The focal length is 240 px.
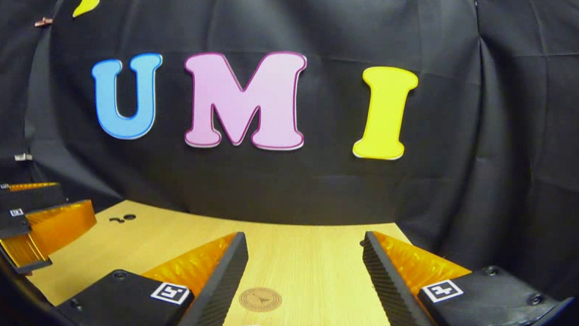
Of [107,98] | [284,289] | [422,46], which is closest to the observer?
[284,289]

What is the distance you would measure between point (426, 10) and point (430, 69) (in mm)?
233

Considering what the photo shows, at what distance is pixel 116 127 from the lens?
0.661 metres

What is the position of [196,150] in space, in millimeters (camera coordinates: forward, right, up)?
(691, -291, 37)

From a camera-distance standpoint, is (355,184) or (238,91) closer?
(238,91)

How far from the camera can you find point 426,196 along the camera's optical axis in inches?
27.89

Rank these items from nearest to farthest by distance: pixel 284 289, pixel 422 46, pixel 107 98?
pixel 284 289 < pixel 422 46 < pixel 107 98

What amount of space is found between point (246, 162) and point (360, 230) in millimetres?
445

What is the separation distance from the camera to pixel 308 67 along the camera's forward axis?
23.27 inches

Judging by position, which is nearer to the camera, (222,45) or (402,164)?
(222,45)

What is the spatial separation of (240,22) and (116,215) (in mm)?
912

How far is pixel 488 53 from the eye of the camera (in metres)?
0.496

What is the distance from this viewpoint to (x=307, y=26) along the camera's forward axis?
54.8cm

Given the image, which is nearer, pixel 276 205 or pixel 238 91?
pixel 238 91

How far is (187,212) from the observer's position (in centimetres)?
80.7

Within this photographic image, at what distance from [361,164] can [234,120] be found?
404mm

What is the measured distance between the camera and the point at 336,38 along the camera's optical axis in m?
0.554

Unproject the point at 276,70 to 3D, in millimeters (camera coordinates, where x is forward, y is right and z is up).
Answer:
(597, -38, 285)

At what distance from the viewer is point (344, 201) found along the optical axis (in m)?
0.735

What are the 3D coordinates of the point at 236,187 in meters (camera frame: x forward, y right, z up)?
(0.737, -0.170, -0.090)

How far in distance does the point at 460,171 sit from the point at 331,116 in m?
0.514

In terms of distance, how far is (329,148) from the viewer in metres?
0.671

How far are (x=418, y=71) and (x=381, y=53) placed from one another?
133 mm
